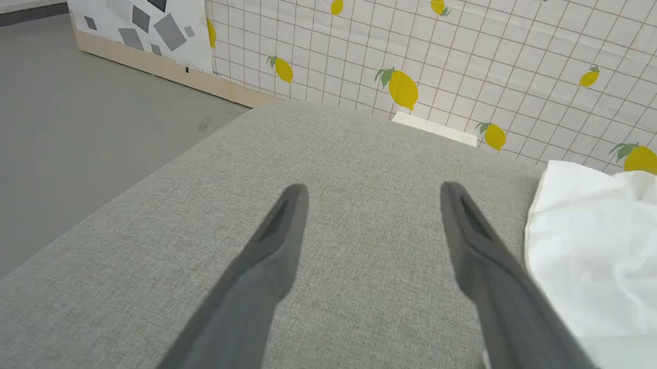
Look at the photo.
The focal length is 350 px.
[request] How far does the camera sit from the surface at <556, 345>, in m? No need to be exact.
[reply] 0.07 metres
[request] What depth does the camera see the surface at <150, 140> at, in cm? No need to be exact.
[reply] 97 centimetres
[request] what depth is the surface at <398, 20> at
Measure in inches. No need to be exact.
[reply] 32 inches
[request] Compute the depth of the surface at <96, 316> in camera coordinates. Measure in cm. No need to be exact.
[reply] 20 centimetres
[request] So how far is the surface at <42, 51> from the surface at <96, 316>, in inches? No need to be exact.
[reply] 61 inches
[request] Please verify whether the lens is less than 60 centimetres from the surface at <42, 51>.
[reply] no
